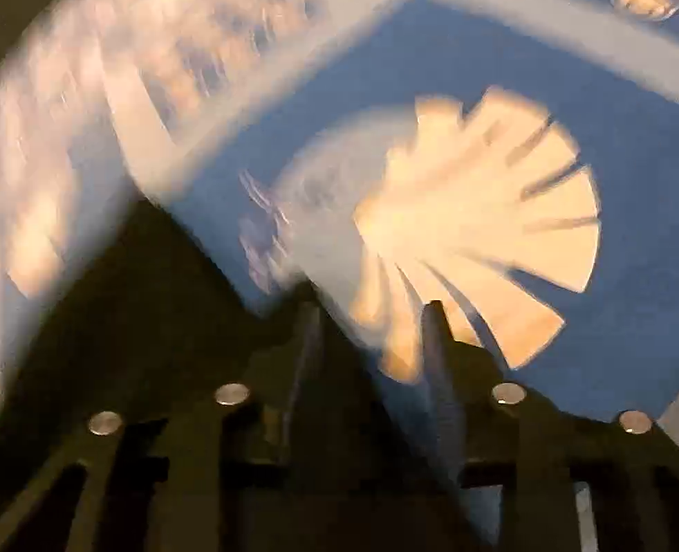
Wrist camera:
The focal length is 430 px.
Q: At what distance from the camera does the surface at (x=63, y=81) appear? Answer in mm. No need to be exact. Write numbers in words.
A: Four hundred seventy-one millimetres.
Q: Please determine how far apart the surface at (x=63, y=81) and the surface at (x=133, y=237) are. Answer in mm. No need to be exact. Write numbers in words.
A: Four hundred thirty-six millimetres.
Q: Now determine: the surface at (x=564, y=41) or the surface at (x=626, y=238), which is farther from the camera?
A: The surface at (x=564, y=41).
